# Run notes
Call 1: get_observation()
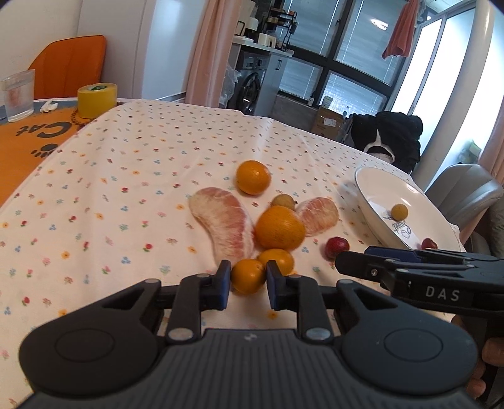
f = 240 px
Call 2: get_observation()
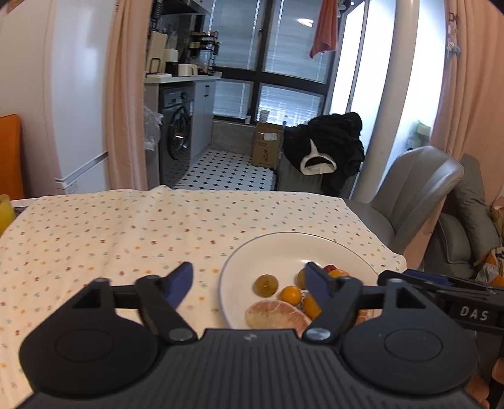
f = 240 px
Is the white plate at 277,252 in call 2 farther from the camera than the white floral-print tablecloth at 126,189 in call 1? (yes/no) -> Yes
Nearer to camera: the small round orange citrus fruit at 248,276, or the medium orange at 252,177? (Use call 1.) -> small round orange citrus fruit
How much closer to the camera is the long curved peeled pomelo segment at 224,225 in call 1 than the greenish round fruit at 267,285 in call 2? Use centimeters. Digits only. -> 6.0
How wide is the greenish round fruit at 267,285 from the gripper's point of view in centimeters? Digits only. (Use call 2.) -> 2.7
